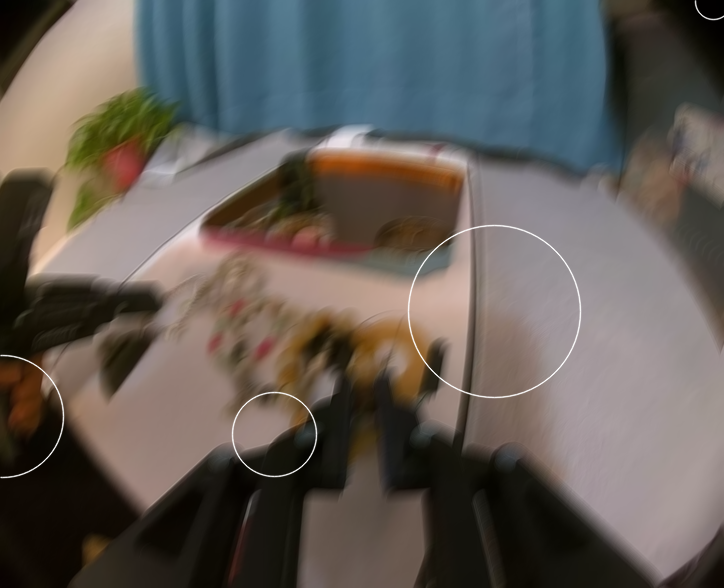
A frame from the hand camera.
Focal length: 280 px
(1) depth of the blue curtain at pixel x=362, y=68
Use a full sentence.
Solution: The blue curtain at pixel x=362, y=68 lies at roughly 44 centimetres from the camera.
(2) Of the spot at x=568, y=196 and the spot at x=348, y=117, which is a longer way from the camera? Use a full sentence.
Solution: Checking the spot at x=568, y=196 against the spot at x=348, y=117, the farther from the camera turns out to be the spot at x=348, y=117.
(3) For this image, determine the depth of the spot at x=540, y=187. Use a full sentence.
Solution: From the viewpoint of this photo, the spot at x=540, y=187 is 36 centimetres away.
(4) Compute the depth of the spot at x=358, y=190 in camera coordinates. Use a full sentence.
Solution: From the lens, the spot at x=358, y=190 is about 32 centimetres away.
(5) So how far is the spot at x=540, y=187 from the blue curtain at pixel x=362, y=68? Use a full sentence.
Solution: The spot at x=540, y=187 and the blue curtain at pixel x=362, y=68 are 44 centimetres apart.
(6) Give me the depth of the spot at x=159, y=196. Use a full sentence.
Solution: Seen from the camera, the spot at x=159, y=196 lies at a depth of 42 centimetres.
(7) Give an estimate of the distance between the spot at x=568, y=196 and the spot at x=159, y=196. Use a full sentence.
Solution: As the crow flies, the spot at x=568, y=196 to the spot at x=159, y=196 is 75 centimetres.
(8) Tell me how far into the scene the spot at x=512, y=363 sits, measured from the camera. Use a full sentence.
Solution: In camera coordinates, the spot at x=512, y=363 has a depth of 14 centimetres.
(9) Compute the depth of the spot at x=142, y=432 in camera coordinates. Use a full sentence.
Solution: The depth of the spot at x=142, y=432 is 11 centimetres.
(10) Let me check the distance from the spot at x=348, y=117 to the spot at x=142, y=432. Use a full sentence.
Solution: The 3D distance between the spot at x=348, y=117 and the spot at x=142, y=432 comes to 67 centimetres.
